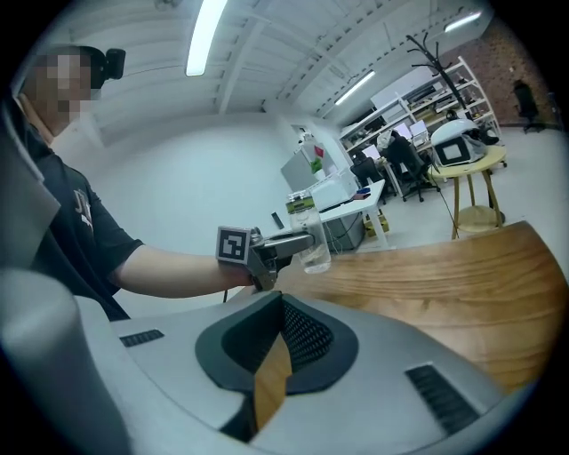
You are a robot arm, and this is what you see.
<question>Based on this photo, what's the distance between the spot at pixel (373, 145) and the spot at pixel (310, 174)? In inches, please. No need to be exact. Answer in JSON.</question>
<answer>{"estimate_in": 88}</answer>
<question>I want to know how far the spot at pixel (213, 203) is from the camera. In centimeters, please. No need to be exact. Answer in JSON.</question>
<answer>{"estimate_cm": 138}</answer>
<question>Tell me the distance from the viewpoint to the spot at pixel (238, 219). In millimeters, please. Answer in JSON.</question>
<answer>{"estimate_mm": 1493}</answer>
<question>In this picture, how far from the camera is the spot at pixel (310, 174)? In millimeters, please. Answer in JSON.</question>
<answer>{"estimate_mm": 1616}</answer>
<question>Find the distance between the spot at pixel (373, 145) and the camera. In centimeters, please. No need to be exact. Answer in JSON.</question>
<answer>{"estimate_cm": 243}</answer>
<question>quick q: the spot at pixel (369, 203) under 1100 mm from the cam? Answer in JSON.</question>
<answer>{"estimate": true}</answer>
